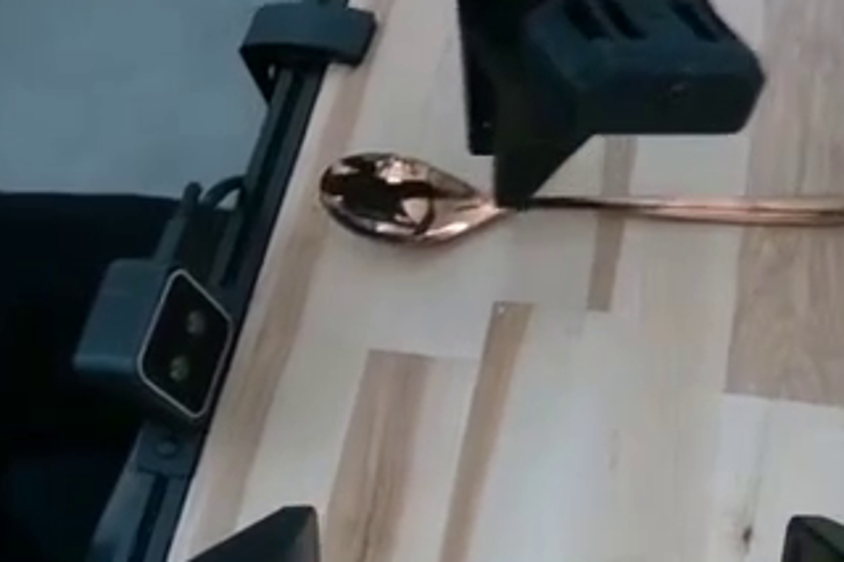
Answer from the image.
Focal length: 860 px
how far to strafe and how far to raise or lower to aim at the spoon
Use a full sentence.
You point straight at the spoon after moving 4.3 centimetres to the left and 1.3 centimetres up.

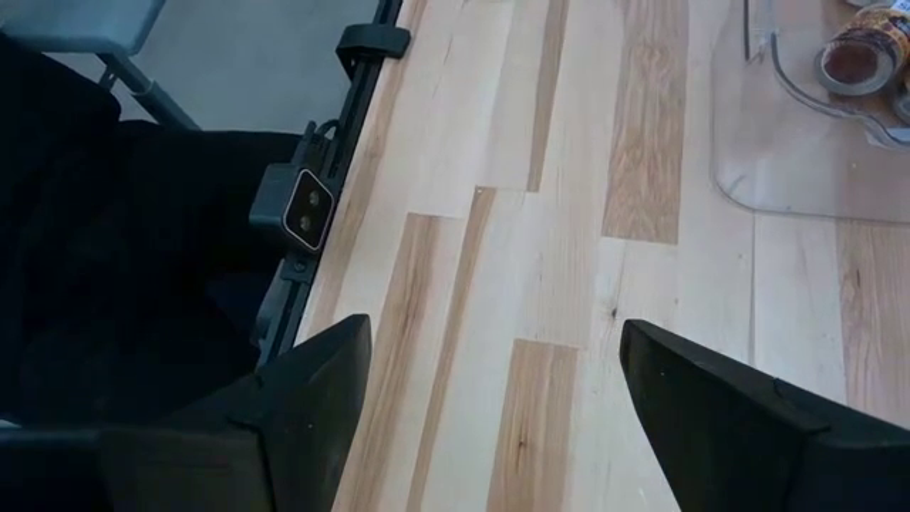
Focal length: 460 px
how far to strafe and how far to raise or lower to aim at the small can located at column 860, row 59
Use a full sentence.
You point straight at the small can located at column 860, row 59 after moving 23.7 centimetres to the right and 7.2 centimetres up.

